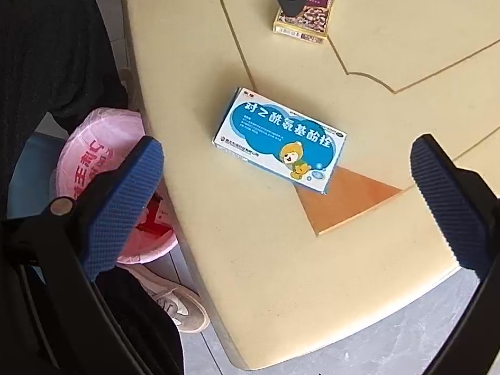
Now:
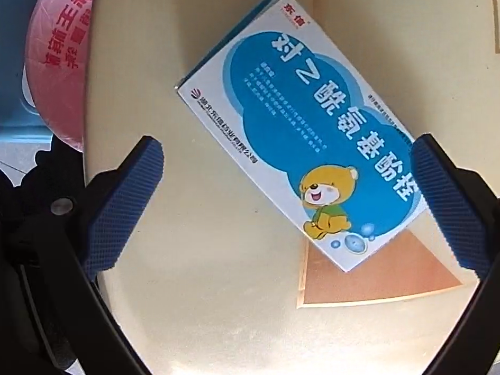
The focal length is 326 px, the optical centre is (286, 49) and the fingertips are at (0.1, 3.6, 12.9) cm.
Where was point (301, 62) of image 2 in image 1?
[258, 109]
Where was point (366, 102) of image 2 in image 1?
[290, 114]
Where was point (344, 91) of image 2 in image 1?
[279, 114]
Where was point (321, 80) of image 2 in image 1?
[269, 113]
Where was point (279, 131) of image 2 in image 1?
[262, 139]
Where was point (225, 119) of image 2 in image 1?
[239, 143]
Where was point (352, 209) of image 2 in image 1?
[307, 159]
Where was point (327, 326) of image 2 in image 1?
[339, 242]
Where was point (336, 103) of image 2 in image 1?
[278, 119]
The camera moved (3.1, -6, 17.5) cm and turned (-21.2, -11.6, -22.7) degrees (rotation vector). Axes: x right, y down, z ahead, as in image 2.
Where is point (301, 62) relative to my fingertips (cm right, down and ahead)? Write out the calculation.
Match in image 1: (258, 109)
Lens distortion: small
With the camera's turn undone = (258, 109) rotated by (21.2, 11.6, 22.7) degrees = (326, -13)
Shift in y = -13 − 62 = -75 px
Pixels from centre = -13 − 49 = -62 px
Depth = (focal length × move down − pixels from centre × move ahead) ÷ shift = (326 × (-6) − (-62) × 17.5) ÷ (-75) = (-1956 − (-1085)) ÷ (-75) = -871 ÷ (-75) = 11.6 cm
Right of the camera = (x − centre x) × depth ÷ focal length = (301 − 286) × 11.6 ÷ 326 = 0.5 cm
Down from the camera = (y − centre y) × depth ÷ focal length = (62 − 49) × 11.6 ÷ 326 = 0.5 cm
From the fingertips = (right, down, depth) − fingertips = (0.5, 0.5, 11.6) − (0.1, 3.6, 12.9) = (0.4, -3.1, -1.3) cm
Between the fingers? no
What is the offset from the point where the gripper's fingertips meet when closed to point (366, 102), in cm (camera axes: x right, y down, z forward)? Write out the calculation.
Match in image 1: (290, 114)
Lens distortion: small
With the camera's turn undone = (290, 114) rotated by (21.2, 11.6, 22.7) degrees = (354, 5)
Shift in y = 5 − 102 = -97 px
Pixels from centre = 5 − 49 = -44 px
Depth = (focal length × move down − pixels from centre × move ahead) ÷ shift = (326 × (-6) − (-44) × 17.5) ÷ (-97) = (-1956 − (-770)) ÷ (-97) = -1186 ÷ (-97) = 12.2 cm
Right of the camera = (x − centre x) × depth ÷ focal length = (366 − 286) × 12.2 ÷ 326 = 3.0 cm
Down from the camera = (y − centre y) × depth ÷ focal length = (102 − 49) × 12.2 ÷ 326 = 2.0 cm
From the fingertips = (right, down, depth) − fingertips = (3.0, 2.0, 12.2) − (0.1, 3.6, 12.9) = (2.9, -1.6, -0.7) cm
Between the fingers? maybe
